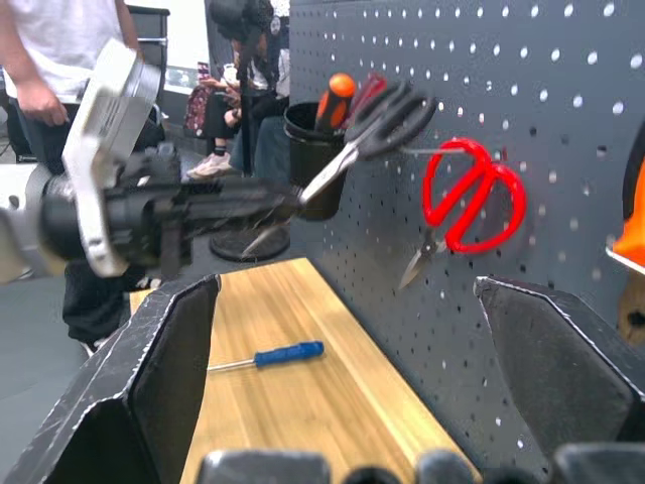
est. distance the blue-handled screwdriver at column 266, row 357 to the black scissors at column 378, row 126 = 32.5 centimeters
deeper object, the black scissors at column 378, row 126 vs the blue-handled screwdriver at column 266, row 357 = the blue-handled screwdriver
point column 317, row 76 to point column 32, row 237 depth separation = 32.3 centimeters
d(point column 409, row 359, point column 371, row 232) = 16.1 centimeters
viewer distance to point column 207, row 326 = 9.3 centimeters
point column 409, row 359 distance from viewpoint = 47.3 centimeters
distant one of point column 129, row 262, point column 371, row 232 = point column 371, row 232
point column 487, row 367 depth value = 36.2 centimeters
